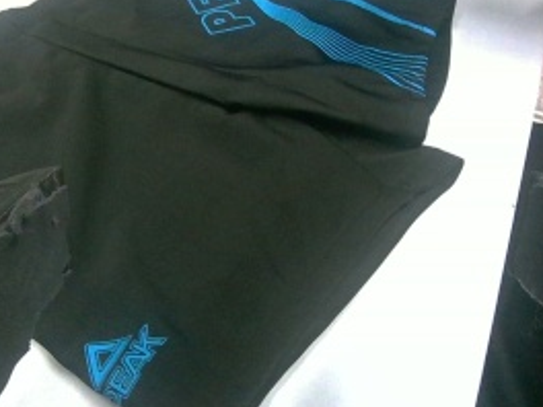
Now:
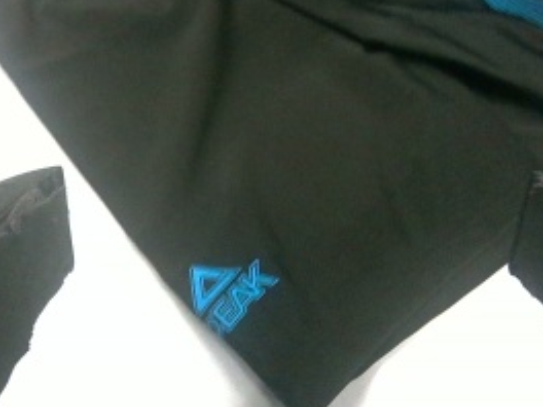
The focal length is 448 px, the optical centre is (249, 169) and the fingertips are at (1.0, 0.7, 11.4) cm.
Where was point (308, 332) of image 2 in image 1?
[198, 381]
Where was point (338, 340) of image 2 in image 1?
[227, 381]
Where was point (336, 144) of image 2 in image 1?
[210, 202]
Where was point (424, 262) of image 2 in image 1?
[299, 291]
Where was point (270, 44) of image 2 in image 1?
[141, 120]
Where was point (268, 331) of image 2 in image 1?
[161, 389]
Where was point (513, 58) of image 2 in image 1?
[351, 101]
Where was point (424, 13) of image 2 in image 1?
[275, 72]
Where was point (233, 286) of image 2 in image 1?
[126, 354]
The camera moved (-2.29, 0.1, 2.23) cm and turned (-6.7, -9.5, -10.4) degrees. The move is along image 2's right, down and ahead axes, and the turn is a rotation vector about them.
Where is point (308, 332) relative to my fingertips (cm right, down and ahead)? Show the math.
Same point in image 1: (198, 381)
Lens distortion: small
Corrected for the turn = (198, 381) rotated by (6.7, 9.5, 10.4) degrees = (242, 313)
Shift in x = 242 - 308 = -66 px
Pixels from centre = 242 - 249 = -7 px
Depth = (focal length * move right - pixels from centre * move ahead) / shift = (448 * (-2.29) - (-7) * 2.23) / (-66) = (-1025.92 - (-15.61)) / (-66) = -1010.31 / (-66) = 15.3 cm
Right of the camera = (x - centre x) * depth / focal length = (308 - 249) * 15.3 / 448 = 2.0 cm
Down from the camera = (y - centre y) * depth / focal length = (332 - 169) * 15.3 / 448 = 5.6 cm
Offset = (right, down, depth) - fingertips = (2.0, 5.6, 15.3) - (1.0, 0.7, 11.4) = (1.0, 4.9, 3.9) cm
Would closing now pinch that exact spot? no
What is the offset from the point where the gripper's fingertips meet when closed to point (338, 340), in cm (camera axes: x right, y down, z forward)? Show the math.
Same point in image 1: (227, 381)
Lens distortion: small
Corrected for the turn = (227, 381) rotated by (6.7, 9.5, 10.4) degrees = (269, 320)
Shift in x = 269 - 338 = -69 px
Pixels from centre = 269 - 249 = 20 px
Depth = (focal length * move right - pixels from centre * move ahead) / shift = (448 * (-2.29) - 20 * 2.23) / (-69) = (-1025.92 - 44.6) / (-69) = -1070.52 / (-69) = 15.5 cm
Right of the camera = (x - centre x) * depth / focal length = (338 - 249) * 15.5 / 448 = 3.1 cm
Down from the camera = (y - centre y) * depth / focal length = (340 - 169) * 15.5 / 448 = 5.9 cm
Offset = (right, down, depth) - fingertips = (3.1, 5.9, 15.5) - (1.0, 0.7, 11.4) = (2.1, 5.2, 4.1) cm
Would closing now pinch that exact spot? no
